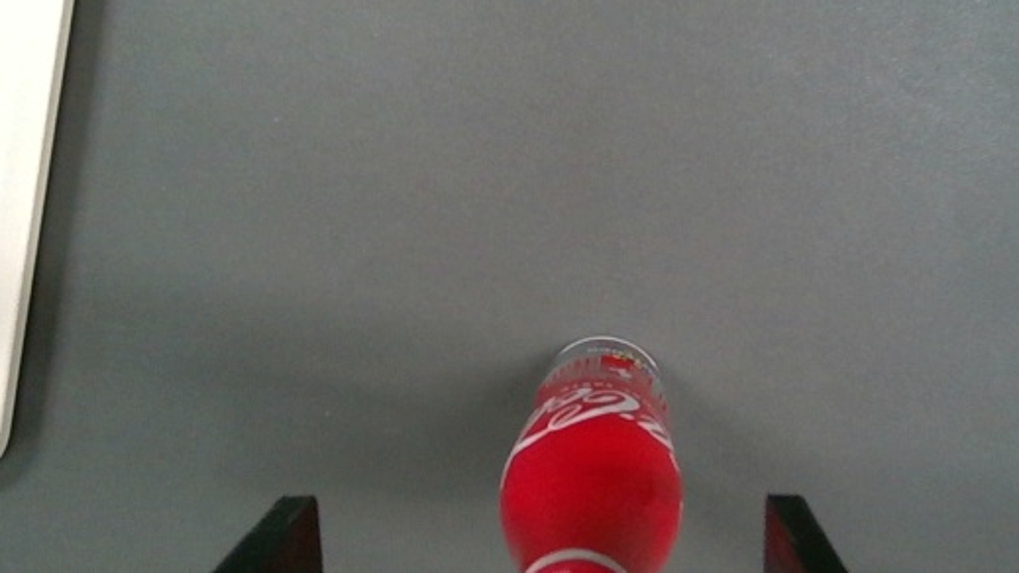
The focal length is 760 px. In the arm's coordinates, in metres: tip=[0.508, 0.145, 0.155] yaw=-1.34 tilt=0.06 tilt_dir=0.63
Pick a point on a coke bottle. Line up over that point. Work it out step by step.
Coke bottle: at (593, 493)
Going straight down, the gripper lands at: (556, 419)
Offset right in the image: about 0.011 m
Offset up in the image: about -0.009 m
Image right, in the arm's axes = (cos(yaw), sin(yaw)) = (cos(-1.34), sin(-1.34)) = (0.229, -0.973)
Image up, in the arm's axes = (-sin(yaw), cos(yaw)) = (0.973, 0.229)
Move = offset right * image right + offset up * image up = 0.011 * (0.229, -0.973) + (-0.009) * (0.973, 0.229) = (-0.006, -0.013) m
Target = tip + move = (0.508, 0.145) + (-0.006, -0.013) = (0.502, 0.132) m
Distance to move = sqrt((-0.006)^2 + (-0.013)^2) = 0.014 m
Lined up before the move (within 0.02 m)? 0.014 < 0.02, so yes
